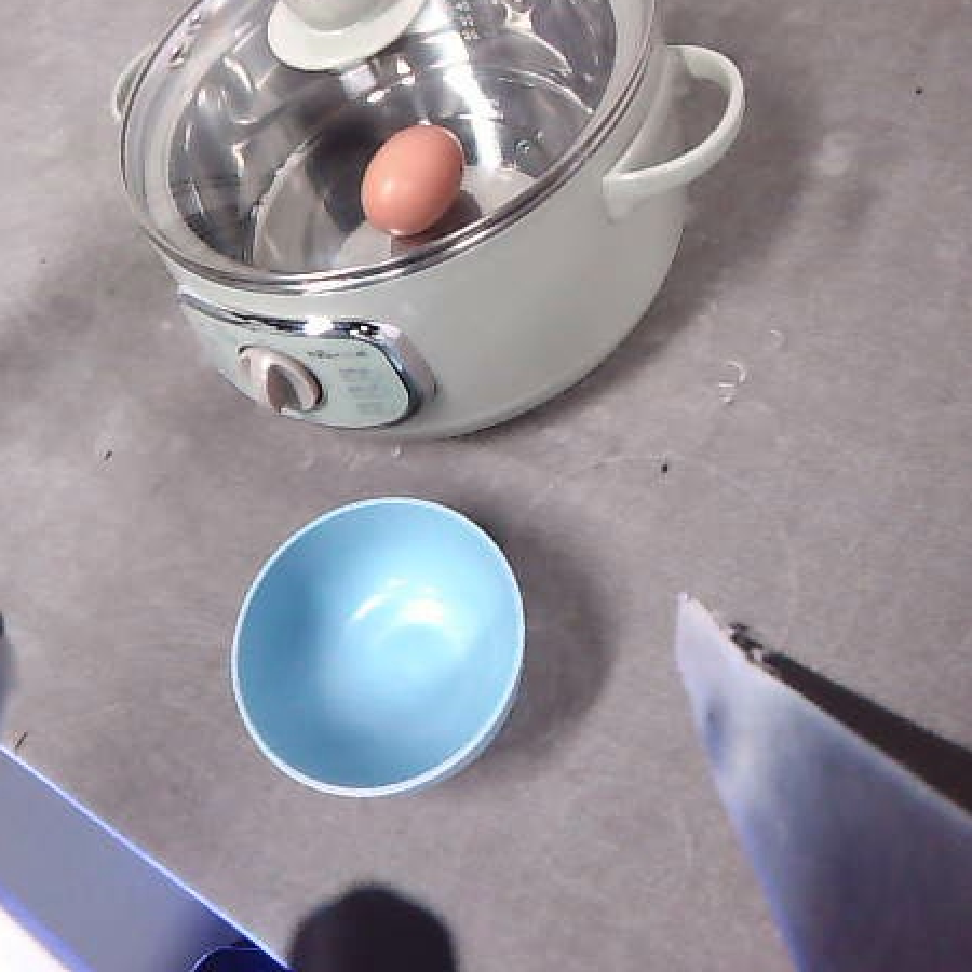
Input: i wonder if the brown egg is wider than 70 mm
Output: Nope
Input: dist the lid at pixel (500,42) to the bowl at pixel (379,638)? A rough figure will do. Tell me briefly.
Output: I'd say 300 mm.
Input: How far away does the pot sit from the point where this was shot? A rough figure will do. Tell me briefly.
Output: The pot sits about 396 mm away.
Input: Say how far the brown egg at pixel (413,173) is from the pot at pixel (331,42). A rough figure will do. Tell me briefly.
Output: Roughly 77 mm.
